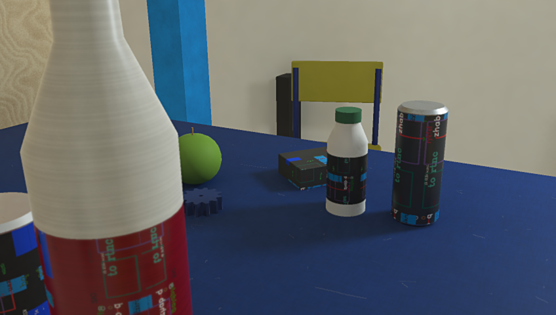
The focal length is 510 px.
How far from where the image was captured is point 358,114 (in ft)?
1.88

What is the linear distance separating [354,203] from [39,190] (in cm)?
41.3

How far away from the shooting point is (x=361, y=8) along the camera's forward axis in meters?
2.77

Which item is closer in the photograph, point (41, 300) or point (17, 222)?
point (17, 222)

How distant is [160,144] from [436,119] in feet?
1.18

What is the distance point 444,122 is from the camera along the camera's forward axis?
1.756ft

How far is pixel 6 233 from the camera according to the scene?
31.6cm

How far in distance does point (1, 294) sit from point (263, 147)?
562mm

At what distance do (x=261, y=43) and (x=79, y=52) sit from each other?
2762 millimetres

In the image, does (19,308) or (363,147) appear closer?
(19,308)

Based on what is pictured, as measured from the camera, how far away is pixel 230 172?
74.5 cm

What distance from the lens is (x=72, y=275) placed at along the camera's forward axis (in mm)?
244

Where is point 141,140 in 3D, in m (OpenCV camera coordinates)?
(-0.063, -0.008, 0.236)

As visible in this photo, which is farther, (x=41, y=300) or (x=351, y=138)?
(x=351, y=138)

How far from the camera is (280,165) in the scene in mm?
728

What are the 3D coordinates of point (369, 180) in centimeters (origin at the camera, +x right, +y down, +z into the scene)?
(12.6, 3.2, 70.5)

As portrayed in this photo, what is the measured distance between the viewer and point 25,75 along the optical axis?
101.3 cm
